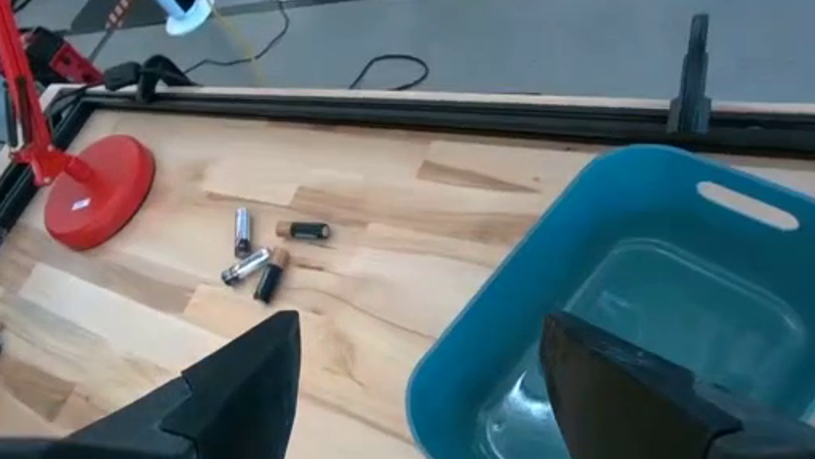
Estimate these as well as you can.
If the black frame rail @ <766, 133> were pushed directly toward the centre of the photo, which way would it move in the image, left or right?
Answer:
left
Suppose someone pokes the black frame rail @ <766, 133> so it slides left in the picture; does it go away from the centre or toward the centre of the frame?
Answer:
toward the centre
